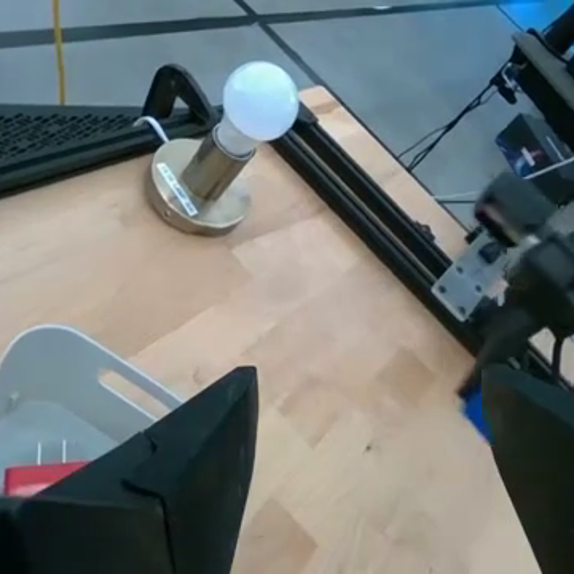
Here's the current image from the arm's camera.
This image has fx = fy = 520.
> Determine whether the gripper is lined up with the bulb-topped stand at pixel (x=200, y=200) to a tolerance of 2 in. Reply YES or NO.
NO
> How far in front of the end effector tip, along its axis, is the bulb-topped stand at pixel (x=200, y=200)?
The fingertips would draw level with the bulb-topped stand at pixel (x=200, y=200) after a forward move of 36.5 cm.
